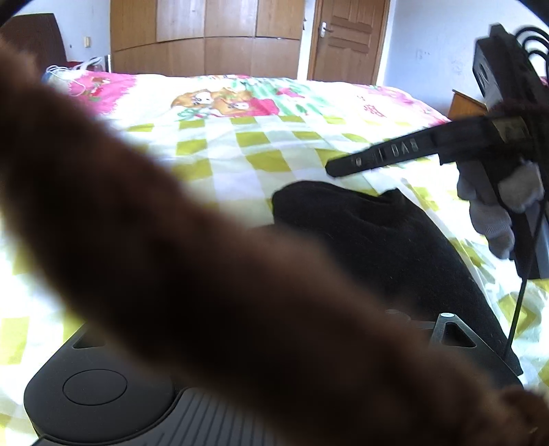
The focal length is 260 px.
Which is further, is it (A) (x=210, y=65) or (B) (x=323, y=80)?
(B) (x=323, y=80)

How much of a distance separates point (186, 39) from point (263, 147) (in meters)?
2.018

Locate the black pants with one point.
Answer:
(377, 232)

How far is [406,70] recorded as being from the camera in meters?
2.163

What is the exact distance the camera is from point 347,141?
46.4cm

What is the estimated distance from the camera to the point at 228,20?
1.521 metres

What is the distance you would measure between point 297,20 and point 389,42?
4.788 feet

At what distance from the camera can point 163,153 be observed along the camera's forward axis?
0.390 metres

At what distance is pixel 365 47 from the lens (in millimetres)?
2303

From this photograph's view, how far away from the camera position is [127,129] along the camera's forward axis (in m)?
0.451

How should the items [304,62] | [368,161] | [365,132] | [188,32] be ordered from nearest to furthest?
[368,161] < [365,132] < [188,32] < [304,62]

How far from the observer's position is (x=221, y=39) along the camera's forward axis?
1633mm

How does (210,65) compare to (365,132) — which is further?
(210,65)

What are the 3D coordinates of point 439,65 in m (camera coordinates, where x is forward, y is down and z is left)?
(1.687, -1.676, -1.577)

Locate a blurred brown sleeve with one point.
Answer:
(171, 257)

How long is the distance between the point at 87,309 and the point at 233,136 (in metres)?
0.438

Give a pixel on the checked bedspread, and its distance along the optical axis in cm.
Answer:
(240, 151), 39.2 cm

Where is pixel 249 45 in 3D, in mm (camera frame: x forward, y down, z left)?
(1729, -1635, 225)

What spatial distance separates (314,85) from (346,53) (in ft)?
7.308

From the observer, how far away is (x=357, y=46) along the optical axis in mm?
2288
